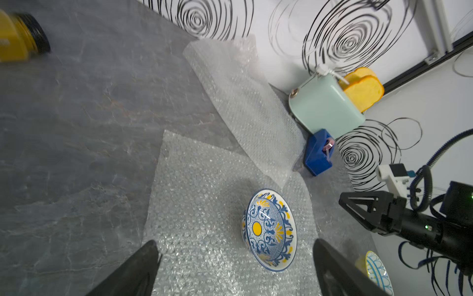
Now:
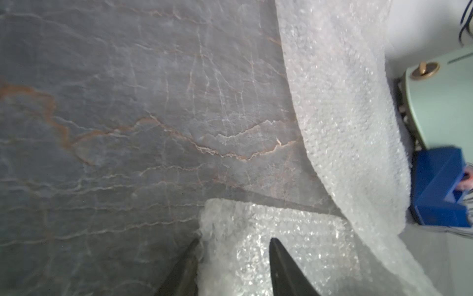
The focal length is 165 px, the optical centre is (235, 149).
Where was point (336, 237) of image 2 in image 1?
[239, 163]
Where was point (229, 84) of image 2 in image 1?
[177, 102]
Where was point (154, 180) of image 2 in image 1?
[153, 126]
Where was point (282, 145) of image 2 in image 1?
[203, 123]
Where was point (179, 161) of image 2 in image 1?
[160, 122]
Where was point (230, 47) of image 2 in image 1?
[176, 90]
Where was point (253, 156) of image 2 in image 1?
[188, 124]
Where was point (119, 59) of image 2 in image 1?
[141, 95]
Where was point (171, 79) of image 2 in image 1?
[156, 100]
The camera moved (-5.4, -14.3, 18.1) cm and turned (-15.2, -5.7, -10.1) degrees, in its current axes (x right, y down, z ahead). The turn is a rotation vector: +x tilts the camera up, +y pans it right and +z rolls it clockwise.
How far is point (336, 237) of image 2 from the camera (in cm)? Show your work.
Match in image 1: (239, 163)
Lens distortion: small, but non-square pixels can throw off triangulation
Depth by eye ~ 16.4 cm
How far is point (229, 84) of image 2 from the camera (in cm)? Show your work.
Match in image 1: (177, 102)
Lens distortion: small, but non-square pixels can throw off triangulation
Depth by eye ~ 11.3 cm
